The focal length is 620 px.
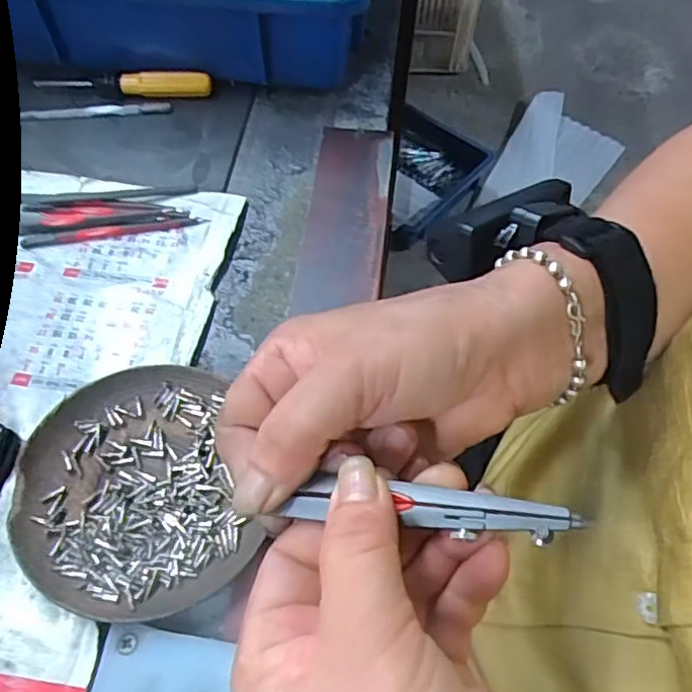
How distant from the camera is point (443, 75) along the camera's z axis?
1.54 metres

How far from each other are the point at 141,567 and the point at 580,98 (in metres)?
1.55

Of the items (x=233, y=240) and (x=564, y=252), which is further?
(x=233, y=240)

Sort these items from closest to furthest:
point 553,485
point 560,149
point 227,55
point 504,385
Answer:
point 504,385
point 553,485
point 227,55
point 560,149

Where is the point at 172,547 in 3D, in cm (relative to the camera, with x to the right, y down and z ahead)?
(-7.6, 8.8, 26.8)

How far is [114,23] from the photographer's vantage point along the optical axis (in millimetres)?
430

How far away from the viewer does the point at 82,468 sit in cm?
28.9

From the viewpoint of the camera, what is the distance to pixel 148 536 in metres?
0.27

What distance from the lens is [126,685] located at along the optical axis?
9.52 inches

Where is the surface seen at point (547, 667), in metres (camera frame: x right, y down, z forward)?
(0.095, 0.152, 0.291)

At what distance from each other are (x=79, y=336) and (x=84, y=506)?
0.10 m

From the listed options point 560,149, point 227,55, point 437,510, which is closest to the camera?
point 437,510

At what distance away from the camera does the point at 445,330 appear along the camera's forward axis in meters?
0.20

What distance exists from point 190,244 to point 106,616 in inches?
8.26

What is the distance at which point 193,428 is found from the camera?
0.30 m

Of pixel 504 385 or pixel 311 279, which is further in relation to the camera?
pixel 311 279

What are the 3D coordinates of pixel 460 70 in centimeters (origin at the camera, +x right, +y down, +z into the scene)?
(28.9, -69.5, 155.3)

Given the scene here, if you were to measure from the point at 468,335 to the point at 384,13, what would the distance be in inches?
15.53

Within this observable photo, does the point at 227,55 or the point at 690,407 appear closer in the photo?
the point at 690,407

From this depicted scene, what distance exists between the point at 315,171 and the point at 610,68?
1471 mm

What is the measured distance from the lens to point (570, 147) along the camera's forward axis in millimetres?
1402

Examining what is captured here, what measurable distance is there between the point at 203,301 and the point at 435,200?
0.94 m

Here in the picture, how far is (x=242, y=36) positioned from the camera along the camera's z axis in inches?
16.05
